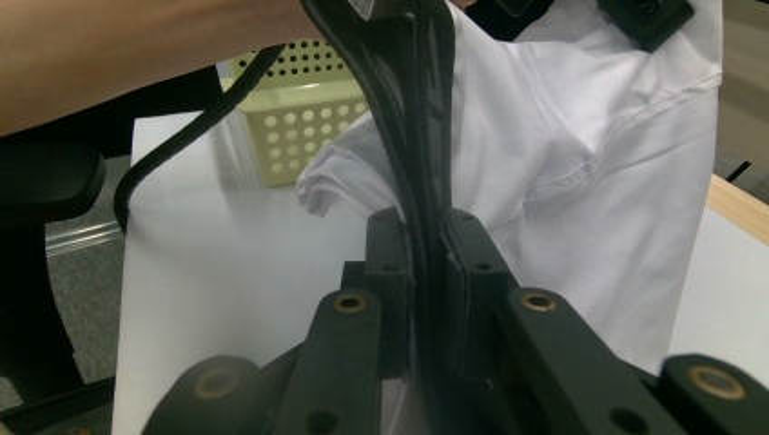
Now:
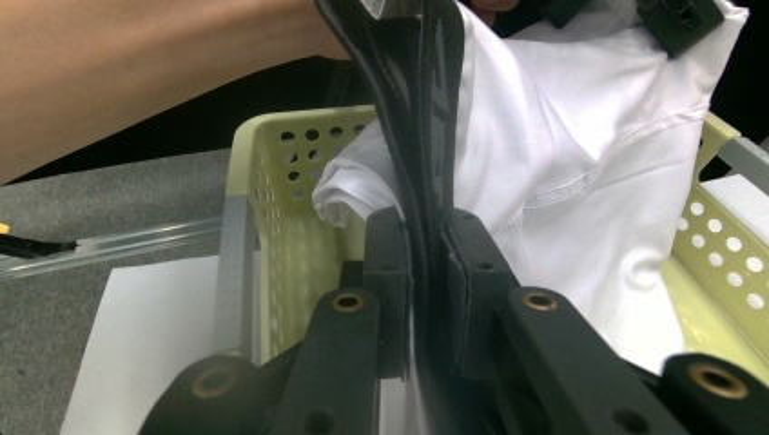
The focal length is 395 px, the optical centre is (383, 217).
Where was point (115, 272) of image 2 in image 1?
[138, 120]
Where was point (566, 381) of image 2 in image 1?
on the gripper
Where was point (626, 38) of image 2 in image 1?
out of view
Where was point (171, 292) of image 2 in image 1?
[175, 125]
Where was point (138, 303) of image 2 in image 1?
[157, 129]
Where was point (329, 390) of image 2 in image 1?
on the gripper
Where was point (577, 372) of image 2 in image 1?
on the gripper
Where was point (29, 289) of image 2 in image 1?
out of view
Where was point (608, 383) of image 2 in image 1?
on the gripper
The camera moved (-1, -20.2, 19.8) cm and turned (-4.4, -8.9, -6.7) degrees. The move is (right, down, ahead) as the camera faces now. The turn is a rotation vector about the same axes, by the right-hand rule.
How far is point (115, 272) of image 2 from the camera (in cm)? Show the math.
Match in image 1: (138, 120)
Lens distortion: small
Corrected for the turn = (138, 120) rotated by (4.4, 8.9, 6.7) degrees = (225, 73)
Disparity in y = 73 - 272 = -199 px
Pixels from centre = 73 - 217 = -144 px
Depth = (focal length · move down - pixels from centre · move ahead) / disparity = (395 · (-20.2) - (-144) · 19.8) / (-199) = (-7979 - (-2851.2)) / (-199) = -5127.8 / (-199) = 25.8 cm
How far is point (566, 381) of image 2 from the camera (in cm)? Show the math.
Match in image 1: it moves with the camera, so can't triangulate
Depth ≈ 5.2 cm
